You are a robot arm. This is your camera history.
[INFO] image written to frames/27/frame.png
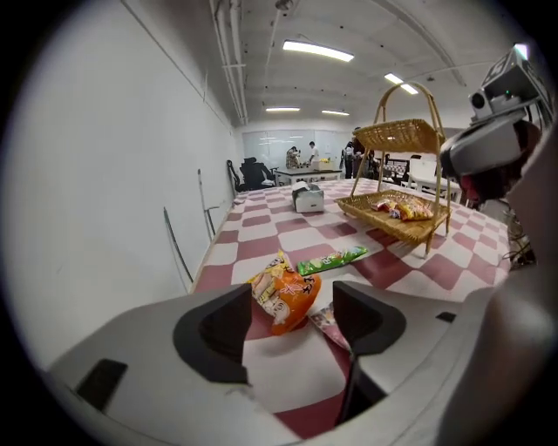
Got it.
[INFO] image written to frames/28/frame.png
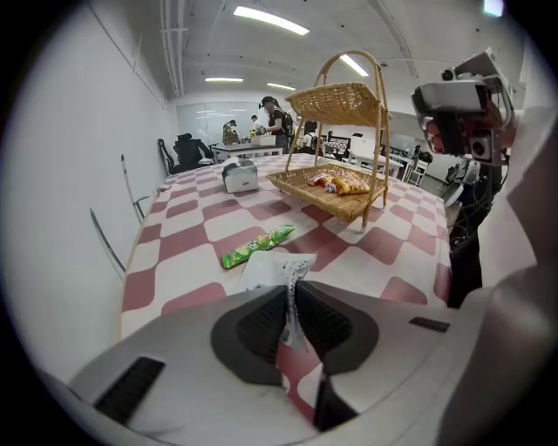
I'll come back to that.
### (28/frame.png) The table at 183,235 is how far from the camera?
Approximately 195 millimetres

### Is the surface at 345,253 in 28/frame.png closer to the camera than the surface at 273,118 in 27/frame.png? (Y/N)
Y

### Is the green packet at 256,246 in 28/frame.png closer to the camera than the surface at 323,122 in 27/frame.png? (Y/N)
Y

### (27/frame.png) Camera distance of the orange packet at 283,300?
Approximately 103 millimetres

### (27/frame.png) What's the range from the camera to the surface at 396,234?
Approximately 178 millimetres

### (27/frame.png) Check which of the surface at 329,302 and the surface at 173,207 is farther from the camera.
The surface at 173,207

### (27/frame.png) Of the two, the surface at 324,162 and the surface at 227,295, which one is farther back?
The surface at 324,162

